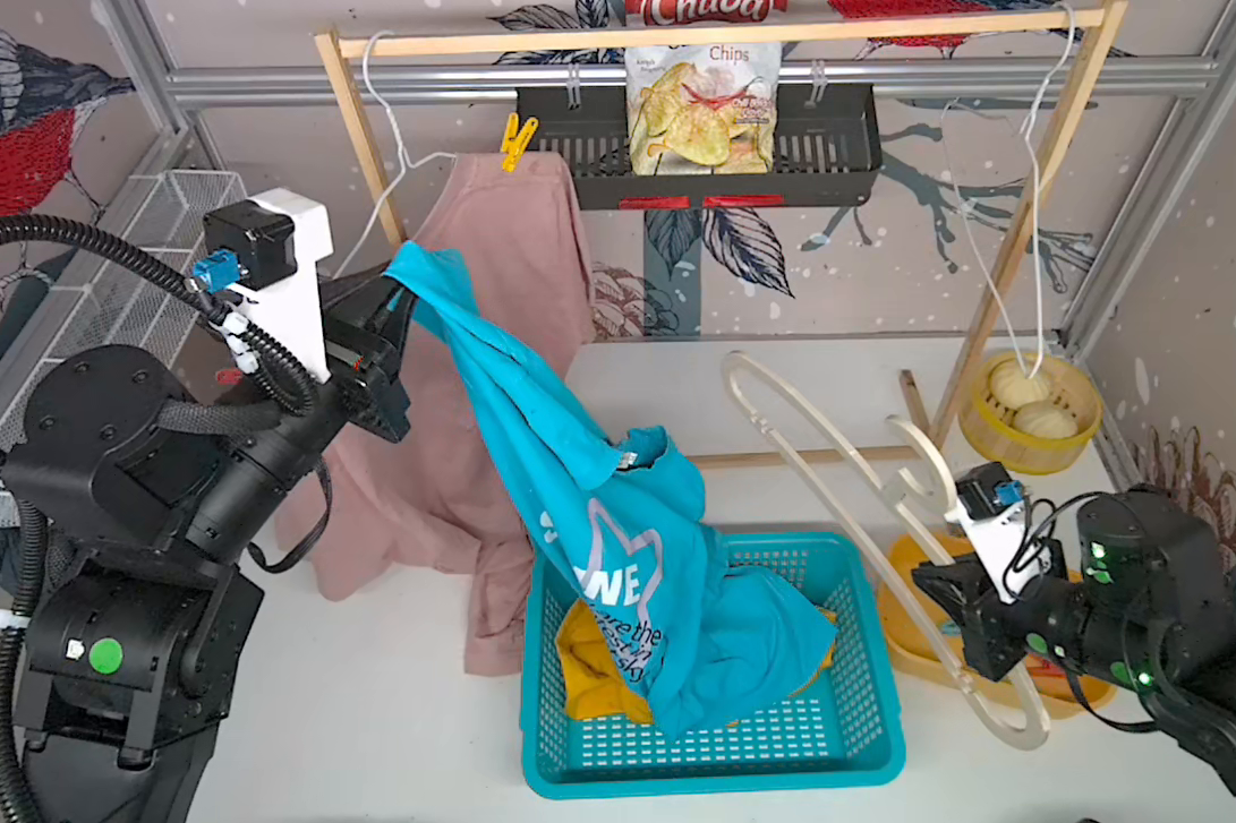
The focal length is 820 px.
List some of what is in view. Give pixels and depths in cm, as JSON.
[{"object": "yellow clothespin", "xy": [517, 137], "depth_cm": 78.2}, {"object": "pink-grey t-shirt", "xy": [446, 505], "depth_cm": 91.1}, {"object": "white hanger of pink shirt", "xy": [367, 41], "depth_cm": 61.0}, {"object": "yellow t-shirt", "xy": [598, 686], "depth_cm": 85.7}, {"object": "wooden ring hanger", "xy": [921, 486], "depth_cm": 60.9}, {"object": "white wire hanger", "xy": [952, 104], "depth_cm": 102.1}]
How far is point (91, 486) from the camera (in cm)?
32.0
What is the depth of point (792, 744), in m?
0.858
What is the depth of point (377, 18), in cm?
91.8
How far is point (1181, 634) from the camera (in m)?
0.474
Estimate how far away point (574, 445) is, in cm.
60.5
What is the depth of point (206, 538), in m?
0.398
